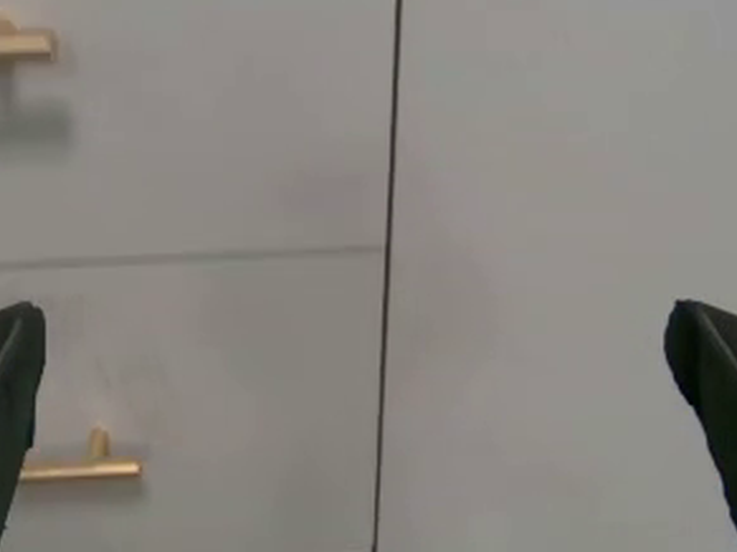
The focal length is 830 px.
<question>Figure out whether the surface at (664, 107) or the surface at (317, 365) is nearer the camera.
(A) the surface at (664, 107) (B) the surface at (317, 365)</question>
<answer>A</answer>
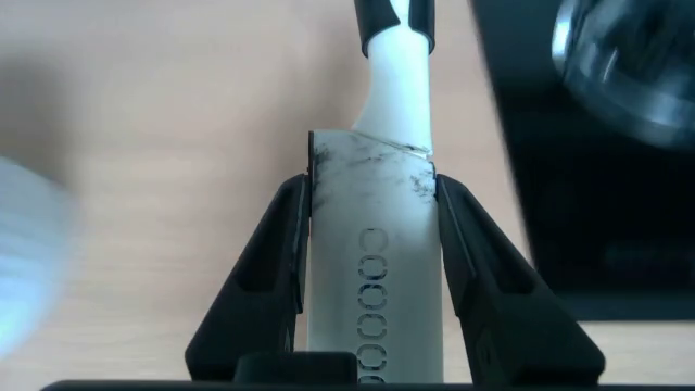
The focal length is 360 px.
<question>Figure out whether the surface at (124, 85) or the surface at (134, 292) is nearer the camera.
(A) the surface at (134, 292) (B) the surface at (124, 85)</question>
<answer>A</answer>
